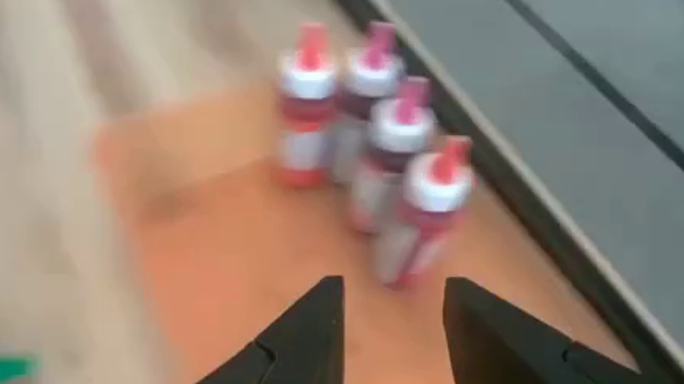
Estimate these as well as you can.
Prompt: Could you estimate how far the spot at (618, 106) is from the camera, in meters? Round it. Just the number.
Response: 1.77

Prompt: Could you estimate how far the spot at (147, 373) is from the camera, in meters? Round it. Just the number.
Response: 0.27

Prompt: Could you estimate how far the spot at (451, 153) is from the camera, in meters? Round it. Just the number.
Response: 0.24

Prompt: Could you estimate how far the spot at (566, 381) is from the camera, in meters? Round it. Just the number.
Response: 0.06

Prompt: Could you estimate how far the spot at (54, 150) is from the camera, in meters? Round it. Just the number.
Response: 0.34

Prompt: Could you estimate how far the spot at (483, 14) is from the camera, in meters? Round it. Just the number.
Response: 1.98

